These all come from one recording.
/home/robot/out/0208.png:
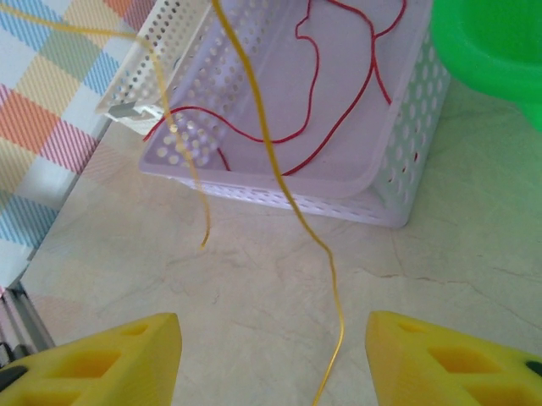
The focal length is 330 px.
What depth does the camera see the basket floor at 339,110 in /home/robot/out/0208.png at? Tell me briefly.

Around 0.310 meters.

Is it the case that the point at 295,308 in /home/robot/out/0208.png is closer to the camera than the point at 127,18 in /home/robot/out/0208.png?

yes

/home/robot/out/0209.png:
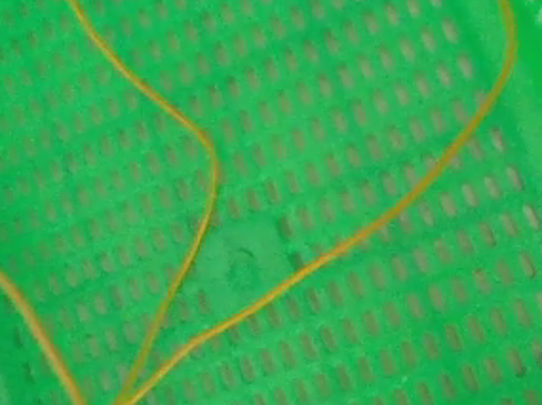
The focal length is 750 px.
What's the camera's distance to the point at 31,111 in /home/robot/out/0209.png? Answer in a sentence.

It's roughly 0.251 meters from the lens.

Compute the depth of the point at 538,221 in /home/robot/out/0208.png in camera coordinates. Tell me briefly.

About 0.185 meters.

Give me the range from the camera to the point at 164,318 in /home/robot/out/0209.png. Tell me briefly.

Looks like 0.232 meters.

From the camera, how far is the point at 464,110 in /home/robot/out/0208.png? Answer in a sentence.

The depth is 0.238 meters.

